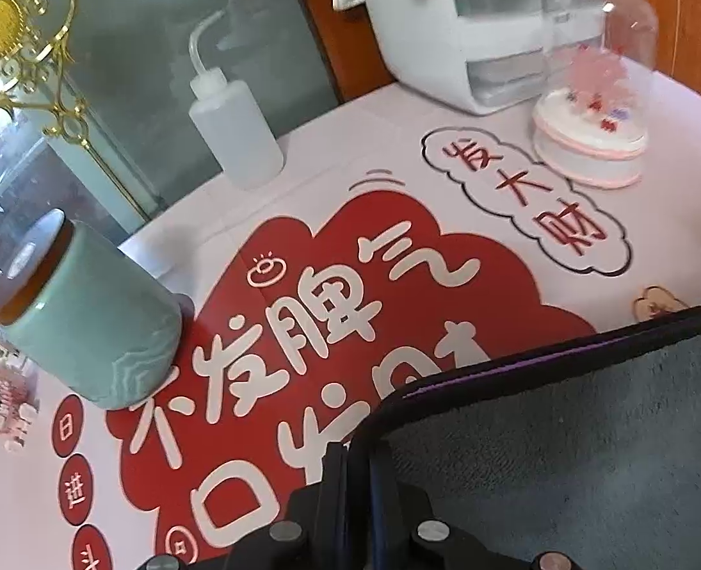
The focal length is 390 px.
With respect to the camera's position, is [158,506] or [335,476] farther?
[158,506]

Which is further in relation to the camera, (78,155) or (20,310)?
(78,155)

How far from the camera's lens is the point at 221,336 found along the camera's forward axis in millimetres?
287

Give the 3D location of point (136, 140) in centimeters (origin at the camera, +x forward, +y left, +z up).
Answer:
(40.7, 25.5, 18.7)

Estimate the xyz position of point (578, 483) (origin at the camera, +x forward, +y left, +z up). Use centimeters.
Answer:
(13.9, -10.4, -8.4)

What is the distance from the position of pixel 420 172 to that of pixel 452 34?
0.137 metres

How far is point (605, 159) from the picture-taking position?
0.256 metres

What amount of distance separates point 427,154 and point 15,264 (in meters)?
0.352

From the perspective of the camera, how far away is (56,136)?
336mm

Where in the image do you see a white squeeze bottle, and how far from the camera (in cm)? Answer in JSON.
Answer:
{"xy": [237, 120], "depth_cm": 34.3}

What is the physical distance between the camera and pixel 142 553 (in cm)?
19.6

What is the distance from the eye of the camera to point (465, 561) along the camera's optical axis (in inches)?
2.31

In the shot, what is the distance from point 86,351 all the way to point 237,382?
110 millimetres

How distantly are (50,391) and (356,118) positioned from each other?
0.451 m

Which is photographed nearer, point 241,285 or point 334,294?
point 334,294

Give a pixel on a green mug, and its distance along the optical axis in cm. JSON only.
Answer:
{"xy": [95, 324], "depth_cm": 21.8}

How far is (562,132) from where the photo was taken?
0.269m

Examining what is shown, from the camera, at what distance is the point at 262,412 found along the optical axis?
0.786 feet

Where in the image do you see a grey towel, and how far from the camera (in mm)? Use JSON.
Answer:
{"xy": [639, 459], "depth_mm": 143}

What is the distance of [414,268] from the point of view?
0.275 m
